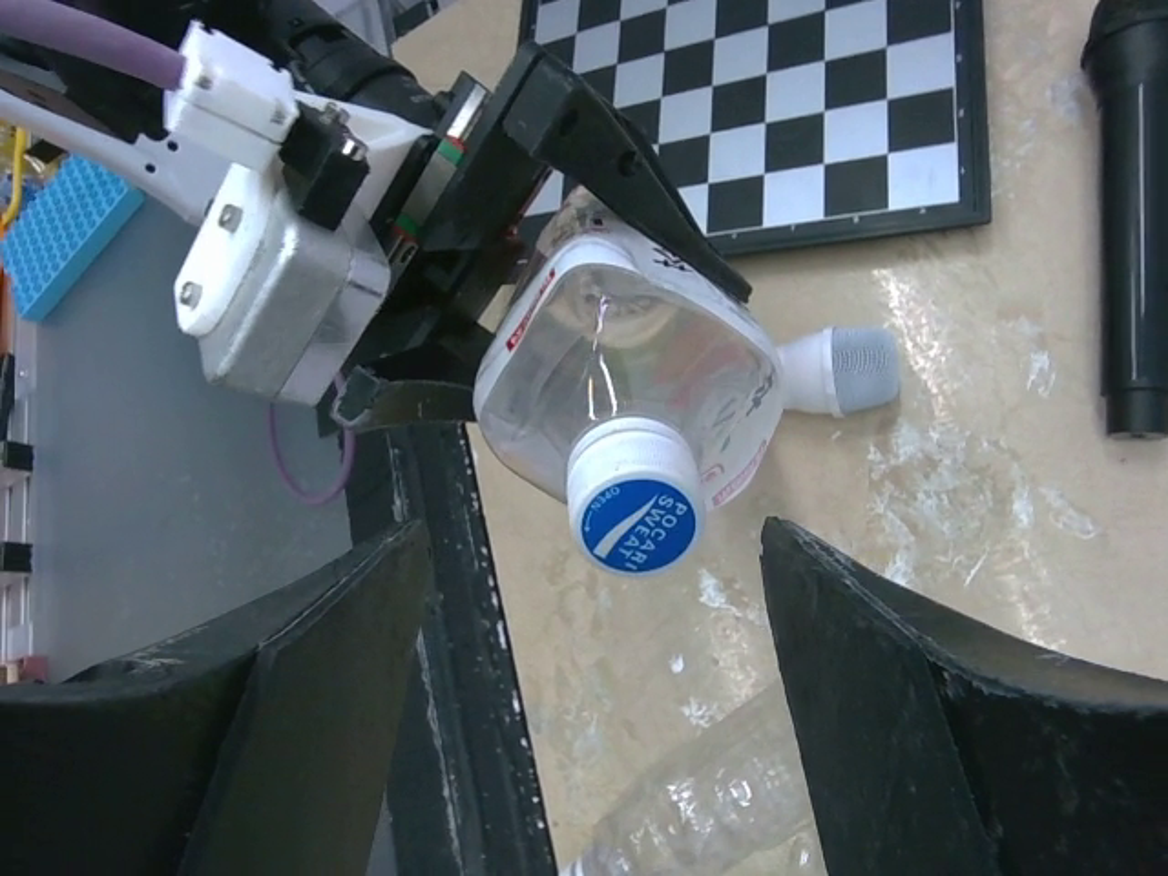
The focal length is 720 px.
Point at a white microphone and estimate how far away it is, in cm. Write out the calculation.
Position in the image: (842, 373)
Edges: (834, 327), (845, 414)
Apparent size = √((845 - 834)² + (414 - 327)²) = 88 px
True size ≈ 4.6 cm
Depth = focal length × true size / apparent size = 720 × 4.6 / 88 = 37.6 cm
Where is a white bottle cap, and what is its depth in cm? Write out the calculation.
Position in the image: (634, 482)
Edges: (635, 418), (635, 573)
Apparent size = 573 - 418 = 155 px
True size ≈ 3.4 cm
Depth = focal length × true size / apparent size = 720 × 3.4 / 155 = 15.8 cm
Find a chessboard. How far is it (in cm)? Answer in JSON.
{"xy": [805, 123], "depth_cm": 43.2}
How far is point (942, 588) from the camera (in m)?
0.370
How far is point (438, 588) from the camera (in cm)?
49.4
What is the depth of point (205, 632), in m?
0.088
